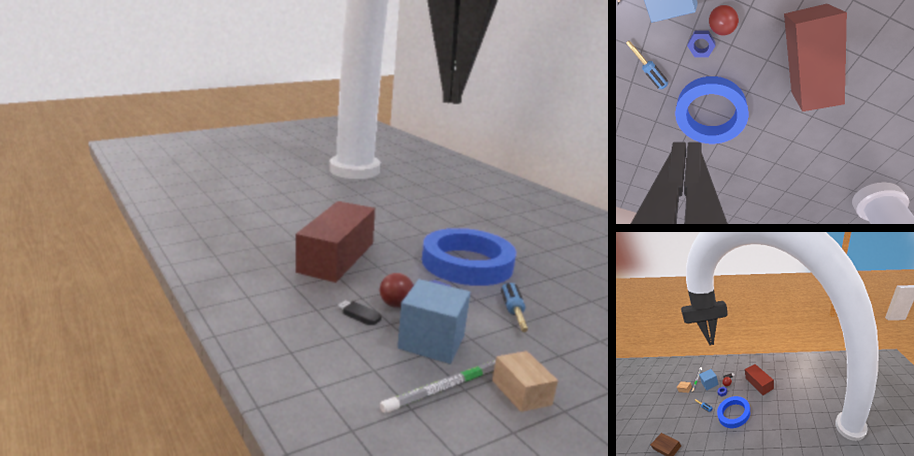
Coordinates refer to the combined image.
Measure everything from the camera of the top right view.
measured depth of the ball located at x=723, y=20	271mm
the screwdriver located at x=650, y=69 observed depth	305mm
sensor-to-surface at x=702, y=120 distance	390mm
